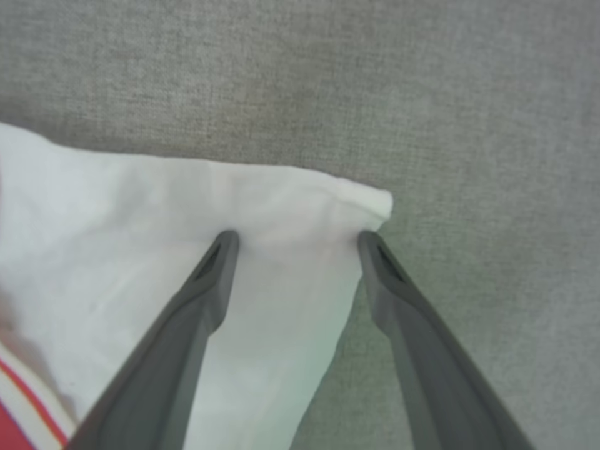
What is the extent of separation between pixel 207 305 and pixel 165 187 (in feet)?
0.128

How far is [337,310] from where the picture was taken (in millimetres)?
110

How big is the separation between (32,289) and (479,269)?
0.508ft

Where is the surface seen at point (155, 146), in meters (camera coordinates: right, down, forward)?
(-0.044, -0.024, 0.092)

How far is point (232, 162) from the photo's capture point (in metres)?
0.096

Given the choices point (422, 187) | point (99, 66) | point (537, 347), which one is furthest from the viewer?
point (537, 347)

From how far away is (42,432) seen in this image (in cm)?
10.1

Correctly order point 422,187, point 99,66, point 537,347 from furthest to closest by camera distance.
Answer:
point 537,347, point 422,187, point 99,66

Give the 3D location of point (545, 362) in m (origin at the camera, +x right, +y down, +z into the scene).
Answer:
(0.109, 0.062, 0.134)

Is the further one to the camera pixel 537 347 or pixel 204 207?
pixel 537 347

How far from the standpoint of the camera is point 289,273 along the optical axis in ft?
0.347

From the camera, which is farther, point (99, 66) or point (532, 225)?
point (532, 225)

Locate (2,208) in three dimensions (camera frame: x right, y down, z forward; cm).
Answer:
(-8.8, -0.5, 8.5)

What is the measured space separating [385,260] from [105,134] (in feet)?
0.305

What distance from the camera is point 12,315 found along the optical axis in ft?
0.303

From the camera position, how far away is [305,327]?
0.360ft

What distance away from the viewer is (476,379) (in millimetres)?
61

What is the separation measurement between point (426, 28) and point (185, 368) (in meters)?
0.122

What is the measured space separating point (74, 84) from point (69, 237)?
4.5 centimetres

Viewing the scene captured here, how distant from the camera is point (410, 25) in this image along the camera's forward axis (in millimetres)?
98

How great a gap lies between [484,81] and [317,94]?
0.060 meters

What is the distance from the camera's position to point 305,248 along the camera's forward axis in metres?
0.104
